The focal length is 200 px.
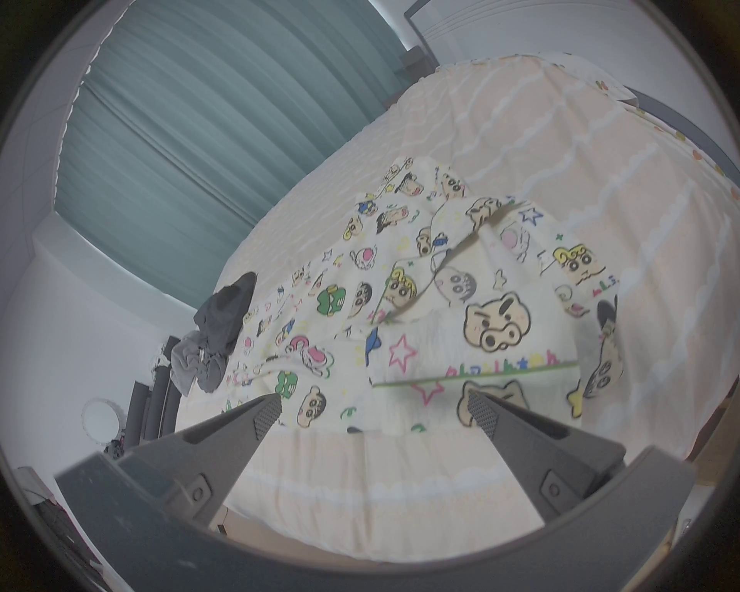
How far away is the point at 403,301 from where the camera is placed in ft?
0.68

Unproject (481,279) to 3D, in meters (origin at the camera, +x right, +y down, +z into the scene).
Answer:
(0.111, -0.017, 0.183)

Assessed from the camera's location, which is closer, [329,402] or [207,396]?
[329,402]

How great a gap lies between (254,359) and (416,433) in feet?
1.14

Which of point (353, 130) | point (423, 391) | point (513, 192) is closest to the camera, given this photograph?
point (423, 391)

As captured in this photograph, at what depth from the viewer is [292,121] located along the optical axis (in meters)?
1.03

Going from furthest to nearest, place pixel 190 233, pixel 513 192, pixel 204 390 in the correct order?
pixel 190 233, pixel 204 390, pixel 513 192

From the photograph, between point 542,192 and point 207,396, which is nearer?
point 542,192

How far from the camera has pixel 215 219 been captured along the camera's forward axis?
1410 millimetres

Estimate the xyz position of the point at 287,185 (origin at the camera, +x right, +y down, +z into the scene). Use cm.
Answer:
(-64.0, -86.5, 137.5)

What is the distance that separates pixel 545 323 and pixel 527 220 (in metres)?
0.13

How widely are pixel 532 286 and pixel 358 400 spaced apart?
17.7cm

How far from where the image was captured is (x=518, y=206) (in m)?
0.18

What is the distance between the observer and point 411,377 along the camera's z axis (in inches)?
5.50

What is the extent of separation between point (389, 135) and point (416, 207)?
0.46m

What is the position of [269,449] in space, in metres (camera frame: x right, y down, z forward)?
(-0.147, 0.225, 0.229)

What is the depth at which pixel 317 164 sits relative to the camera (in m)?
1.31

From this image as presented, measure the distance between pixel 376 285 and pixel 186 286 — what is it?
2.67 metres

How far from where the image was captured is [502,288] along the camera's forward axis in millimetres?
158

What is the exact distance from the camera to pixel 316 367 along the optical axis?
0.23 metres

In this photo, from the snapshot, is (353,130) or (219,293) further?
(353,130)

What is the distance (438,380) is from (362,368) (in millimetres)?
80

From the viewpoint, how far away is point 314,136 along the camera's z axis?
3.765ft
